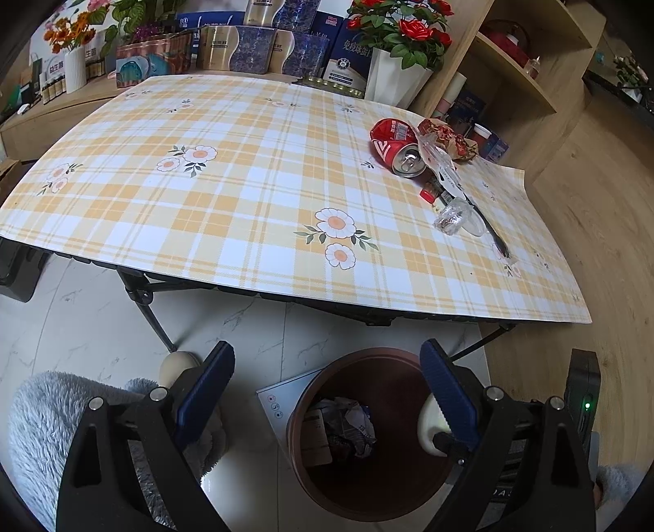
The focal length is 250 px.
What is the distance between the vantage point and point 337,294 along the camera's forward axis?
18.5cm

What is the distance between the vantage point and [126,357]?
47.3cm

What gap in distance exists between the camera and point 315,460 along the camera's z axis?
356mm

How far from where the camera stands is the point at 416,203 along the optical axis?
297 mm

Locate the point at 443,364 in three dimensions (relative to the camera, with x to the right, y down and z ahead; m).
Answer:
(0.045, 0.035, 0.084)

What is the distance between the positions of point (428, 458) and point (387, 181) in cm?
42.5

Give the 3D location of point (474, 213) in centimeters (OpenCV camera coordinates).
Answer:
(23.3, -9.1, 33.6)

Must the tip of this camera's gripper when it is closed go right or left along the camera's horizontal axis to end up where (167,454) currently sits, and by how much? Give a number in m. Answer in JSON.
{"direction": "left", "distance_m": 0.039}

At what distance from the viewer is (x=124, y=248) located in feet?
0.487

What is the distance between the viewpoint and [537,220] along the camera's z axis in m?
0.538

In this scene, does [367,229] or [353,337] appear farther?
[353,337]

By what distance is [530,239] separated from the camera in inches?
16.03

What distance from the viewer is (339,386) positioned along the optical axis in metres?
0.440

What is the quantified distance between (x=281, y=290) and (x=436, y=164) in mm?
269

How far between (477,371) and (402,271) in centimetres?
82.5

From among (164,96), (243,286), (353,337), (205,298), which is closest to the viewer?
(243,286)

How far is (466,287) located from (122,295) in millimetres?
802

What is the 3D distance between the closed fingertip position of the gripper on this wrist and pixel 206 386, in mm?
69

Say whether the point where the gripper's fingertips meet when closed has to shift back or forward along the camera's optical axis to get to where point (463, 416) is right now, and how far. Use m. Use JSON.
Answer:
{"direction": "back", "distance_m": 0.069}

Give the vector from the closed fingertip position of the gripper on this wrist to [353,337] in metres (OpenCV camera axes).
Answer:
(0.083, 0.156, 0.587)

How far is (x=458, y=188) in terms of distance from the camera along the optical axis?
32.1 cm

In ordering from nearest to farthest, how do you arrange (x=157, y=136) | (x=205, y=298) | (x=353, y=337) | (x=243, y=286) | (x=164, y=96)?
1. (x=243, y=286)
2. (x=157, y=136)
3. (x=164, y=96)
4. (x=205, y=298)
5. (x=353, y=337)

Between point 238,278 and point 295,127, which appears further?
point 295,127

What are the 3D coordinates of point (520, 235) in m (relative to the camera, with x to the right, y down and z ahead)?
(0.394, -0.074, 0.391)

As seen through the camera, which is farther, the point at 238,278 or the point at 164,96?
the point at 164,96

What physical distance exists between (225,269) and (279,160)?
0.158 meters

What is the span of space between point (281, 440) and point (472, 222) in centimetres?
55.1
